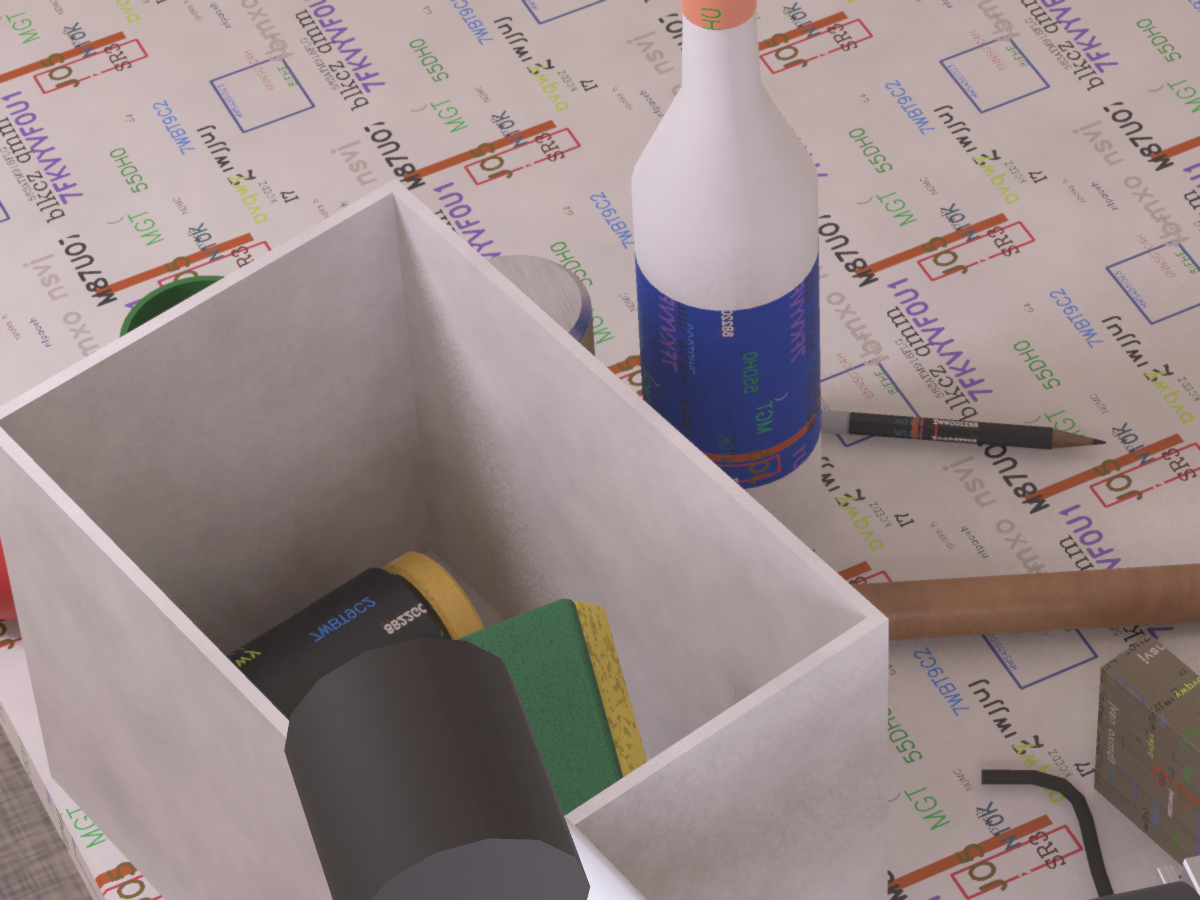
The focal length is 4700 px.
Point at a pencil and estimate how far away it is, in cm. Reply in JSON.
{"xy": [950, 430], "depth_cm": 205.1}
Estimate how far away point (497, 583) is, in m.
1.983
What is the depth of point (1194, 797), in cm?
185.9
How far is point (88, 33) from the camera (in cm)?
225.8
